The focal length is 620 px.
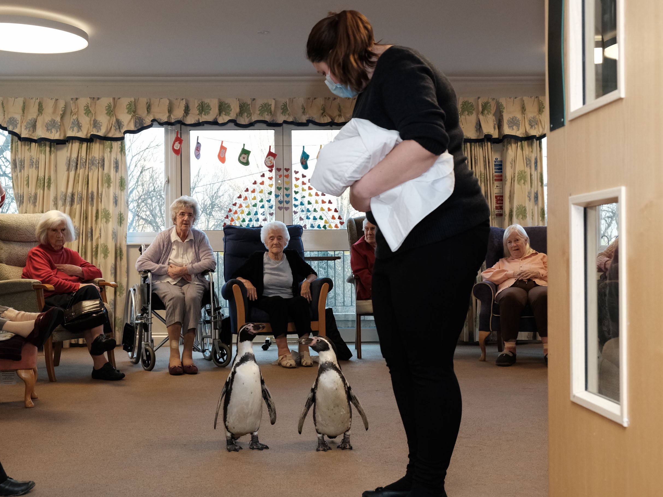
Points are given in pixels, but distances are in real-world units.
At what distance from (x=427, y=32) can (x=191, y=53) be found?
1764 mm

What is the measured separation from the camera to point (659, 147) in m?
0.69

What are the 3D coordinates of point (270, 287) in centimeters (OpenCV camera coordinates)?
(-42, 27, 430)

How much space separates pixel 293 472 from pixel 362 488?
10.5 inches

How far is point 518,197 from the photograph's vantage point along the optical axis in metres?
5.44

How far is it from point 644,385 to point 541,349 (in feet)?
15.1

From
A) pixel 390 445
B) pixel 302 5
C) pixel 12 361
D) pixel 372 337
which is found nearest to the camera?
pixel 390 445

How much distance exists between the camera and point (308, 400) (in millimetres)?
2147

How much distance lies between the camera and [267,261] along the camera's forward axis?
14.3 feet

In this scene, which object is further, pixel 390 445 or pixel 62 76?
pixel 62 76

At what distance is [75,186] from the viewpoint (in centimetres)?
522

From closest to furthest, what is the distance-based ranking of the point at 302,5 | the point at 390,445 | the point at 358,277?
the point at 390,445 → the point at 302,5 → the point at 358,277

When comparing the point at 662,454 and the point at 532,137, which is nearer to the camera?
the point at 662,454

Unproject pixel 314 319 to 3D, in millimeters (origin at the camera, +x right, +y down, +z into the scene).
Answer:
(-115, 476, 4182)

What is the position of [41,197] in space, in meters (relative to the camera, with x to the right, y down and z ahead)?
(-2.44, -0.43, 5.21)

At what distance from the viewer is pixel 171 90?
5.38 metres

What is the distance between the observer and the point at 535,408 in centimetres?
285

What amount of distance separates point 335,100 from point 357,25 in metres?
4.22

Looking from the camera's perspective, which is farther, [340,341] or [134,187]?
[134,187]

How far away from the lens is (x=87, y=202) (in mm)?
5219

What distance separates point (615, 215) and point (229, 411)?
1.62 m

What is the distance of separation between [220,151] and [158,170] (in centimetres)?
57

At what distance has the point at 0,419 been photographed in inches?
105
